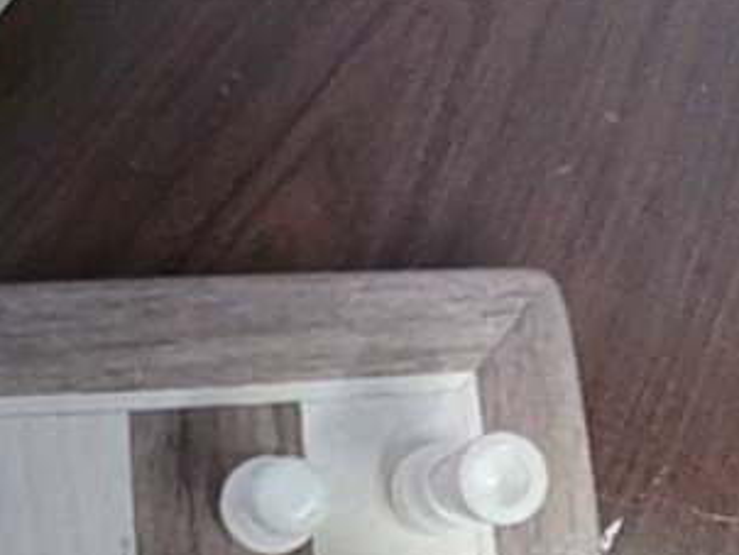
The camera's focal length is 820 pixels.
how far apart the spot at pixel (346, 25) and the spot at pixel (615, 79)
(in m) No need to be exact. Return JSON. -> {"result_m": 0.07}
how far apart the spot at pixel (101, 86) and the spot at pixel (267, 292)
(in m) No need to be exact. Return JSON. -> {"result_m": 0.07}
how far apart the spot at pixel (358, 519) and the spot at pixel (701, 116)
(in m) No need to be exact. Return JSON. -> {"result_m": 0.15}
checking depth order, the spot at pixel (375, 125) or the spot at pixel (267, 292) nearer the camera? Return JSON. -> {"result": "spot at pixel (267, 292)"}
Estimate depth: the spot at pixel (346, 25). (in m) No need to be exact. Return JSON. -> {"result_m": 0.20}
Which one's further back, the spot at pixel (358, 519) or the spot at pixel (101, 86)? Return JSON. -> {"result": "spot at pixel (101, 86)"}
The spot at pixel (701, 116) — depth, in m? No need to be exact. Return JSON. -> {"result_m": 0.22}
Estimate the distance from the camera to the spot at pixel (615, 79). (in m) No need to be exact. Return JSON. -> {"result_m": 0.22}
